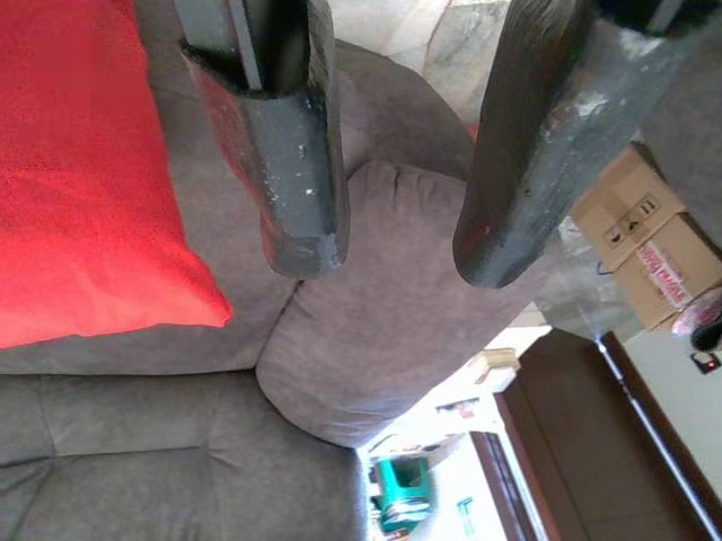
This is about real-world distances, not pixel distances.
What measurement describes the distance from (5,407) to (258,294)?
1.461 feet

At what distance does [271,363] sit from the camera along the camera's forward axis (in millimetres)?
758

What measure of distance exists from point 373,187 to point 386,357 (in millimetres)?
238

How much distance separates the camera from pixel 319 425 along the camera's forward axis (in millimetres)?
799

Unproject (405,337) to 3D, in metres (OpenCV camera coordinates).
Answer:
(0.051, 0.076, 0.556)

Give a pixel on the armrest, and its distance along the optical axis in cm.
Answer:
(395, 328), 54.7 cm

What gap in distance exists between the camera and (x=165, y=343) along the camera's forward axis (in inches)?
26.41

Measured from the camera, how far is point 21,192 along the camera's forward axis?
25.1 cm

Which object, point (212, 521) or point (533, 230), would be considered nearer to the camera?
point (533, 230)

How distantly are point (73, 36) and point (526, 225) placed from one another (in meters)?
0.367

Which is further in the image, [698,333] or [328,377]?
[698,333]

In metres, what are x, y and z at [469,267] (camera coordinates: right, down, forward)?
(0.023, -0.002, 0.096)

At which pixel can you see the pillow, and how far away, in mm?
(90,192), 274 mm

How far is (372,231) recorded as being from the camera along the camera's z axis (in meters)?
0.476

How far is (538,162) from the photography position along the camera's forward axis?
0.060 meters

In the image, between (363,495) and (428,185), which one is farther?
(363,495)

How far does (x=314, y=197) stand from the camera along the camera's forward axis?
0.066 metres

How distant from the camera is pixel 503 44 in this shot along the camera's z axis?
8.0cm

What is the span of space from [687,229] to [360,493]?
914 millimetres
